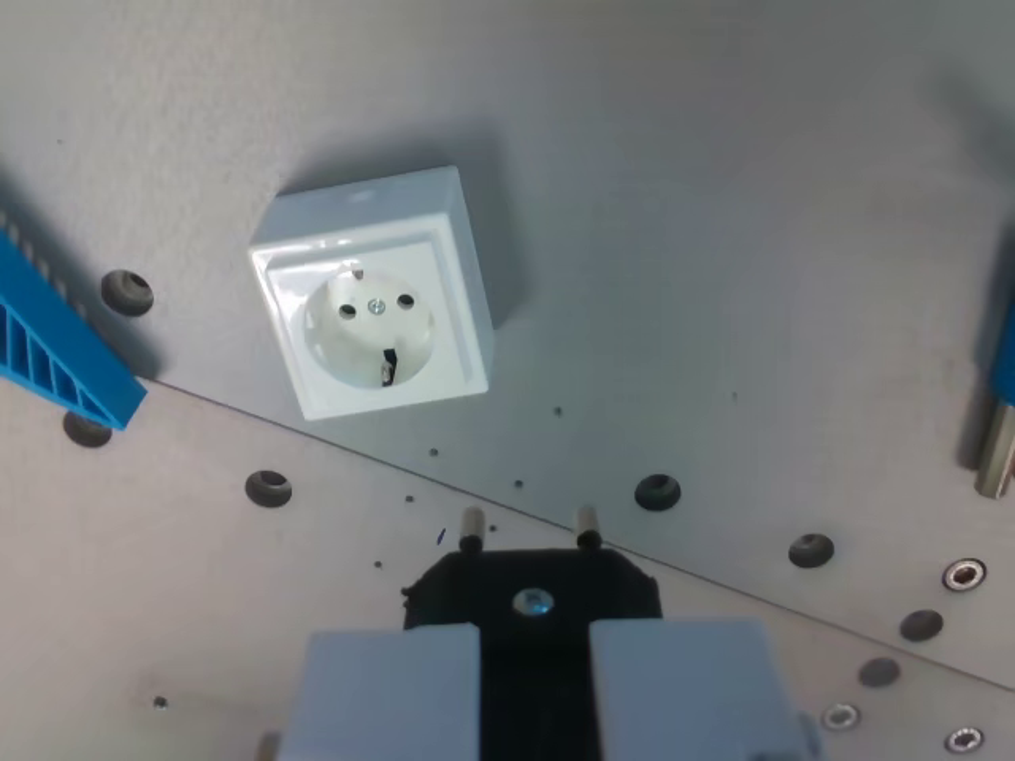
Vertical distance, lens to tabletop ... 31.4 centimeters
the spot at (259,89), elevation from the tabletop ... 0.0 centimeters
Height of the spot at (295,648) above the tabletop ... 0.0 centimeters
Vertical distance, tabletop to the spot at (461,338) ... 4.9 centimeters
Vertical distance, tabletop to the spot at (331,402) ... 4.9 centimeters
